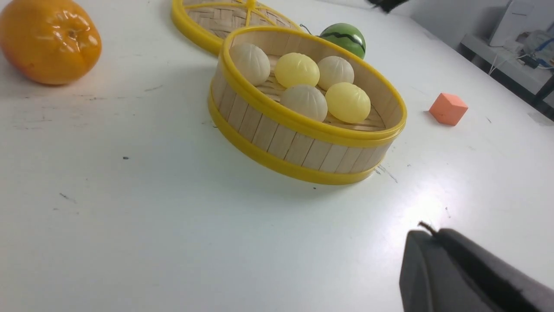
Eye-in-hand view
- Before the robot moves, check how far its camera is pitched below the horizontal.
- 36°
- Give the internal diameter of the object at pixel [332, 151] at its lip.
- 21.0 centimeters
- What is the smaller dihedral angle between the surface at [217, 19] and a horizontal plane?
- 14°
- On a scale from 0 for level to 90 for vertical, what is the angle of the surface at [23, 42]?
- 74°
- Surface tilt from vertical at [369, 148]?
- 0°
